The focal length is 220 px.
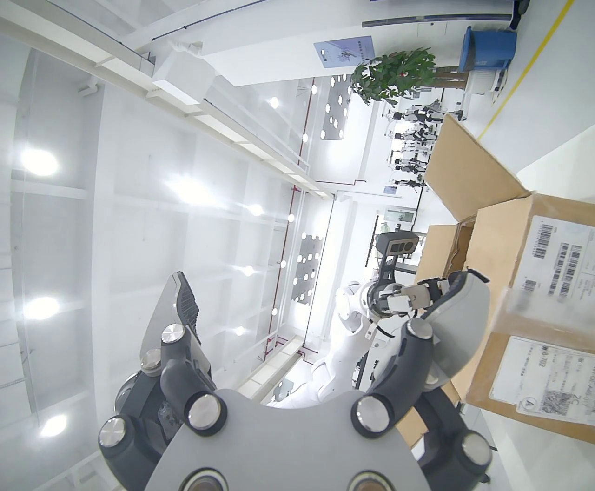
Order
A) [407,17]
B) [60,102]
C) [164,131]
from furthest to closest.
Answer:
[164,131] → [60,102] → [407,17]

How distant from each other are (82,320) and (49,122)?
8.400ft

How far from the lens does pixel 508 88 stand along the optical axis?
1.827m

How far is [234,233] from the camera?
479.2 centimetres

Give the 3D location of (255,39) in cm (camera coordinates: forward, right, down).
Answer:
(242.2, -41.8, -241.0)

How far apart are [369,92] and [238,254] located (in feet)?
12.325

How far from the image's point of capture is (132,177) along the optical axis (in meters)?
3.212

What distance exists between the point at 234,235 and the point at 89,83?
3.170 m

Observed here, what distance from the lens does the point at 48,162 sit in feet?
8.157

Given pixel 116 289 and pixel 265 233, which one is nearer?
pixel 116 289

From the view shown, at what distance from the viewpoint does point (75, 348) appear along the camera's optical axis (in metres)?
2.968

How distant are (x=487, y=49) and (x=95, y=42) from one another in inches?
153.57

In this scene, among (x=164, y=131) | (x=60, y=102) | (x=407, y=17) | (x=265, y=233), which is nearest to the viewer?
(x=407, y=17)

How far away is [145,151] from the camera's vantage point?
3281 millimetres

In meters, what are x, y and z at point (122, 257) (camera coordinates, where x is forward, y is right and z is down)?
(3.280, -2.507, 0.115)

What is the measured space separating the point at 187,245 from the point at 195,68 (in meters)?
2.735

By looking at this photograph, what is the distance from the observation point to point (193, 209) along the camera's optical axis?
158.16 inches

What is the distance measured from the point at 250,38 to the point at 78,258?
138.87 inches

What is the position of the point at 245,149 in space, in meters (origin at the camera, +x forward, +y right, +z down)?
(4.409, -0.933, -1.953)

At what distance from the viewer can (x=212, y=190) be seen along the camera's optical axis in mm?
4270

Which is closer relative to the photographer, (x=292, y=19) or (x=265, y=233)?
(x=292, y=19)

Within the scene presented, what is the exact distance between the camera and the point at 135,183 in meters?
3.254

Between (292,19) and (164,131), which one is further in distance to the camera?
(164,131)
